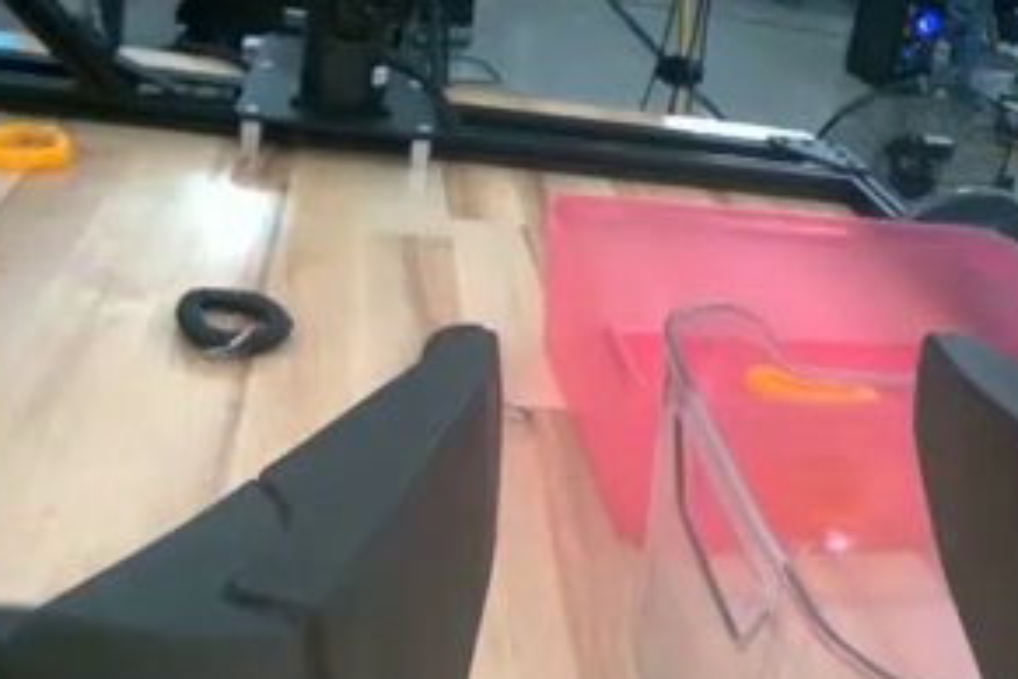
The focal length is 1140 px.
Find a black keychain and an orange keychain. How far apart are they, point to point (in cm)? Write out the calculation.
Black keychain: pixel (222, 341), depth ≈ 47.6 cm
Orange keychain: pixel (19, 148), depth ≈ 62.8 cm
Gap across the image ≈ 18.7 cm
Depth gap = 62.8 − 47.6 = 15.2 cm
Straight-line distance = √(gap across the image² + depth gap²) = √(18.7² + 15.2²) = 24.1 cm
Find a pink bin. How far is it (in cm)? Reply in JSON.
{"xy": [851, 285], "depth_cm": 59.0}
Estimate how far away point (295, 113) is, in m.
0.720
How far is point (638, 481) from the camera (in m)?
0.401
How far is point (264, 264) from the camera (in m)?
0.563
